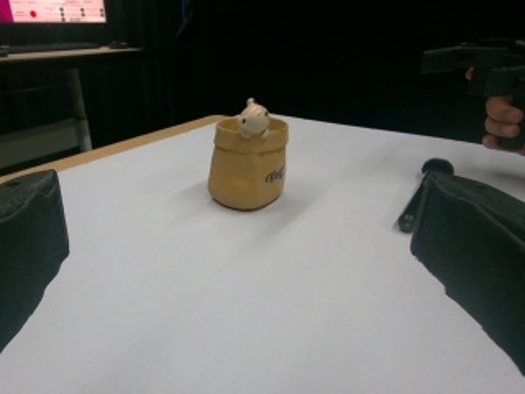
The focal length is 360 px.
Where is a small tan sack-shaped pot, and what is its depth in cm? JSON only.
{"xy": [246, 168], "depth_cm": 33.8}
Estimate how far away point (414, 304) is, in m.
0.235
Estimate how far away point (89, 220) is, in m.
0.345
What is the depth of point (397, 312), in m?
0.229
